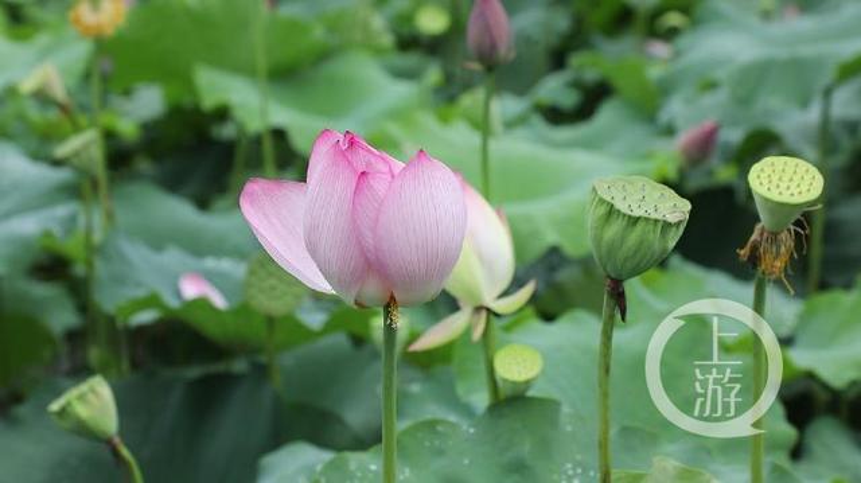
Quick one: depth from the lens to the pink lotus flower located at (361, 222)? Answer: 5ft.
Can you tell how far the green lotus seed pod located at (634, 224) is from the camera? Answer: 5ft.
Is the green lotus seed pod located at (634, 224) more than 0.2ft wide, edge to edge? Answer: Yes.
